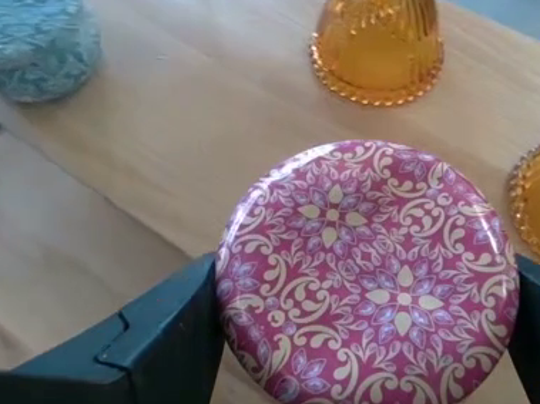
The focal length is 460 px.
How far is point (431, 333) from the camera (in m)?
0.080
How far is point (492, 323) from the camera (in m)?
0.082
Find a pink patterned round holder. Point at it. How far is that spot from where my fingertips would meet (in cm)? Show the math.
Where the fingertips would meet: at (370, 270), depth ≈ 10.9 cm
Pink patterned round holder: at (368, 278), depth ≈ 8.6 cm
Forward = object depth − fingertip depth = 8.6 − 10.9 = -2.3 cm
Right of the fingertips ≈ -0.3 cm
Down from the fingertips ≈ -0.2 cm
Straight-line distance = √(forward² + right² + down²) = √((-2.3)² + (-0.3)² + (-0.2)²) = 2.3 cm
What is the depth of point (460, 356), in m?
0.079
